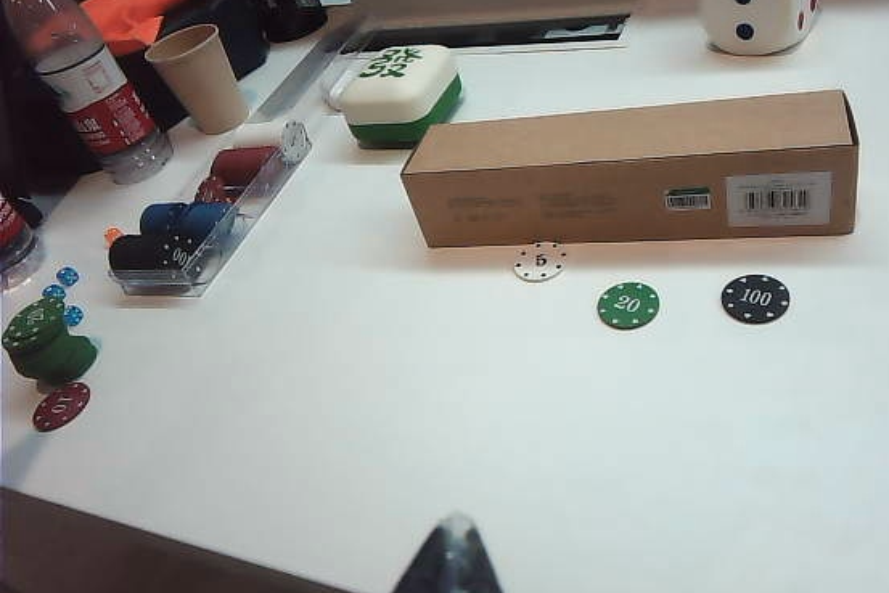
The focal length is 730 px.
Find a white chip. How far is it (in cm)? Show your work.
Location: (540, 259)
Edge pixels: (515, 262), (565, 262)
Size in the image = 565 − 515 = 50 px
True size ≈ 3.6 cm
Depth = focal length × true size / size in the image = 730 × 3.6 / 50 = 52.6 cm
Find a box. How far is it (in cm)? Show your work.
Location: (745, 166)
Edge pixels: (402, 178), (857, 161)
Size in the image = √((857 − 402)² + (178 − 161)²) = 455 px
True size ≈ 29.0 cm
Depth = focal length × true size / size in the image = 730 × 29.0 / 455 = 46.5 cm
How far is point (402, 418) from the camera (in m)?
0.430
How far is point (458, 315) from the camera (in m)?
0.486
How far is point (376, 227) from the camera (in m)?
0.584
